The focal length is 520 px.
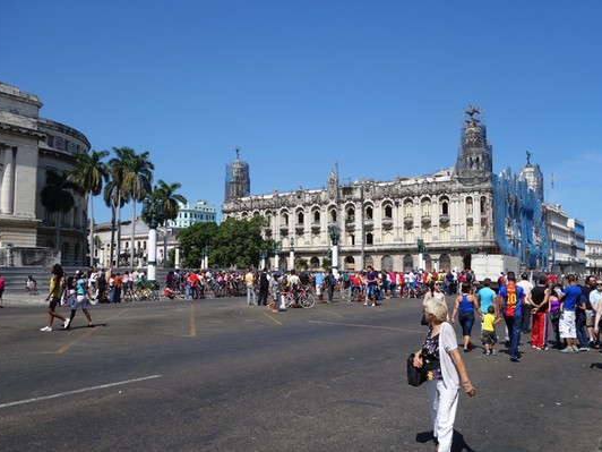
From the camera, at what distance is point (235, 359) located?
967 cm

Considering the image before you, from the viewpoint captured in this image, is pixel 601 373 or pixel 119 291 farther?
pixel 119 291

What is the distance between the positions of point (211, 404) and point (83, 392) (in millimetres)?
1876

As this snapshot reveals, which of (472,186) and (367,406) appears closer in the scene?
(367,406)

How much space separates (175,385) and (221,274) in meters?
26.2

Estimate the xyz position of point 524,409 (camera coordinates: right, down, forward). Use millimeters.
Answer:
(2981, 2446, 6890)

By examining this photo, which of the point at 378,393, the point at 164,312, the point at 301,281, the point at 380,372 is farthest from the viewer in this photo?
the point at 301,281

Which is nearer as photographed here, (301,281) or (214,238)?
(301,281)

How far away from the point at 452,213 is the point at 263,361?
7065 cm

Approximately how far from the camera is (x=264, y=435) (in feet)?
17.9

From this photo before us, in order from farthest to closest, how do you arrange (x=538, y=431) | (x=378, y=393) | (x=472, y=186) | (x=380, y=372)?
(x=472, y=186) > (x=380, y=372) > (x=378, y=393) > (x=538, y=431)

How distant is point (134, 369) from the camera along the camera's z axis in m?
8.58

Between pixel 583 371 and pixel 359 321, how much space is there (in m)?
8.46

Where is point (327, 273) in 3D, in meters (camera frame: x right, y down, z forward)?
(1.41, 2.52, 27.48)

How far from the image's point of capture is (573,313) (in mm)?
12207

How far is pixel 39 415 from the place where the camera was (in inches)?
235

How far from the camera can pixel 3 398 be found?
263 inches

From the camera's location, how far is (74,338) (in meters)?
12.4

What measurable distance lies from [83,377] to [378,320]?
11.9 meters

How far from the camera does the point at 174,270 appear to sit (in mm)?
35026

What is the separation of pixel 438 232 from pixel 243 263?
2941cm

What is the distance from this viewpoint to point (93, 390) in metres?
7.14

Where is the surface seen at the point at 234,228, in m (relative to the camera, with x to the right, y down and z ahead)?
(-9.78, 0.34, 76.69)
